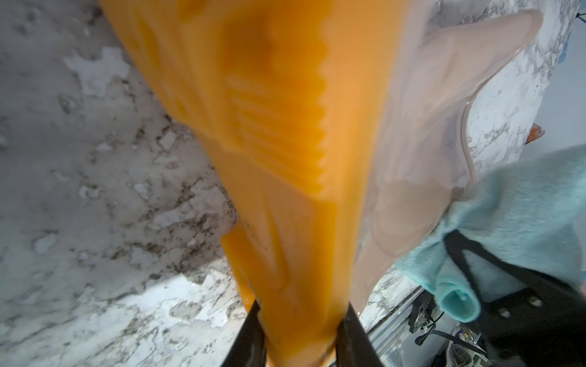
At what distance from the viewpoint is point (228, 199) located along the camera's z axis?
0.102 meters

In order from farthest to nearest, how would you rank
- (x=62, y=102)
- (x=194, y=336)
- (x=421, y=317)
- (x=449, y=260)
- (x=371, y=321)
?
1. (x=421, y=317)
2. (x=371, y=321)
3. (x=449, y=260)
4. (x=194, y=336)
5. (x=62, y=102)

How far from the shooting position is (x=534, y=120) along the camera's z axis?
415mm

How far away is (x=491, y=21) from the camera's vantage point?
0.174 metres

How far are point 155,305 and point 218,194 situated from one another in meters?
0.058

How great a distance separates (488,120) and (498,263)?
197 millimetres

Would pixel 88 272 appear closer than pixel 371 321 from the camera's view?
Yes

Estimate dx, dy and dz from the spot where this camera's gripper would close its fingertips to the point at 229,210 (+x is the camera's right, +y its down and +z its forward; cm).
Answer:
(-3.3, -3.9, 0.9)

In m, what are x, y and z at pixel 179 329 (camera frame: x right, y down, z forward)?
(-0.062, 0.071, 0.109)

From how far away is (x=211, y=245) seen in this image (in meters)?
0.104

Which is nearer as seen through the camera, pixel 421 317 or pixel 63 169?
pixel 63 169

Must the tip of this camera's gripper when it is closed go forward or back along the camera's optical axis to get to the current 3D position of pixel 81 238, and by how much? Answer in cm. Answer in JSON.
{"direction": "back", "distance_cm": 2.0}

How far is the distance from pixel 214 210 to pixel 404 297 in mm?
313

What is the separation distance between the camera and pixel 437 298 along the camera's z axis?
0.178 metres

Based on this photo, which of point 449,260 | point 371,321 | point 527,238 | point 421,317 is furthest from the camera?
point 421,317

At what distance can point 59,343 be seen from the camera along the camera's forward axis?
0.081 metres

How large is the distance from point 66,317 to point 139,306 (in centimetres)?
2.3

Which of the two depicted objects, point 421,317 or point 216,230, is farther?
point 421,317

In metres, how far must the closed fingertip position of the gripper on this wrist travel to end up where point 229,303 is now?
0.050

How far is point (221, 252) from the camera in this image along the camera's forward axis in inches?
4.28

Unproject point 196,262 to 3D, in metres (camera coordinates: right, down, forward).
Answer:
(-0.049, 0.035, 0.103)

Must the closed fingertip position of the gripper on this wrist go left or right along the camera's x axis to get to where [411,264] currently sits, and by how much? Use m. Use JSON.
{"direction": "right", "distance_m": 0.110}

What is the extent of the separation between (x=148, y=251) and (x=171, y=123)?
2.08 inches

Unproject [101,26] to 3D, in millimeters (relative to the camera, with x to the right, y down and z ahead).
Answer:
(-59, -46, 62)

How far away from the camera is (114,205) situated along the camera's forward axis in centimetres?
7.8

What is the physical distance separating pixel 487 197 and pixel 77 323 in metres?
0.261

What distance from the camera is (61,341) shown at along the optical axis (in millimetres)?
82
